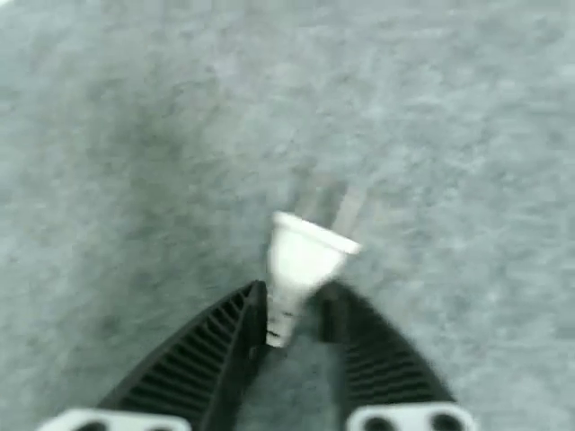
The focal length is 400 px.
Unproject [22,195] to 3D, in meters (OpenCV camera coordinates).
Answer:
(-0.117, -0.009, 0.171)

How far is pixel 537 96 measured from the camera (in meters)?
0.122

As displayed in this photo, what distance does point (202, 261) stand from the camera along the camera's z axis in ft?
0.472

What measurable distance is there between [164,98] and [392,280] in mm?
111

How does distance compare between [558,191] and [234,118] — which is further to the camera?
[234,118]

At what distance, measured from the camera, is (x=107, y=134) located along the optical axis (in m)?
0.165

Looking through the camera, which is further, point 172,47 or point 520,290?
point 172,47

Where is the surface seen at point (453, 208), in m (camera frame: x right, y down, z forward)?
(0.047, -0.002, 0.123)

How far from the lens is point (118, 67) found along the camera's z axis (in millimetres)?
170

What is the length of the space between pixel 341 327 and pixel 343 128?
0.068 metres

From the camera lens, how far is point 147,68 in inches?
6.52

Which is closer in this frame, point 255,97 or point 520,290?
point 520,290

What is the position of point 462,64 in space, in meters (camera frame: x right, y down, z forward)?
(0.052, -0.049, 0.130)

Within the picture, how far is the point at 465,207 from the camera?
12.2 centimetres

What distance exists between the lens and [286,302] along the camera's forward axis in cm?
12.3

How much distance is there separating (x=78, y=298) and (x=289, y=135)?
0.328ft

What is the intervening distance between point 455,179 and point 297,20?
82 mm

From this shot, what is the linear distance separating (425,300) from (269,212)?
58 mm

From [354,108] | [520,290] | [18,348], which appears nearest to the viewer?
[520,290]

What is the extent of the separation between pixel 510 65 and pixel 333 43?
58mm

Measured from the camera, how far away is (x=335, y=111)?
0.457ft

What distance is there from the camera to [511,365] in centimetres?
11.1

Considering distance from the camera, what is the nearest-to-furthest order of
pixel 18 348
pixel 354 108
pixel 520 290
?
pixel 520 290
pixel 354 108
pixel 18 348
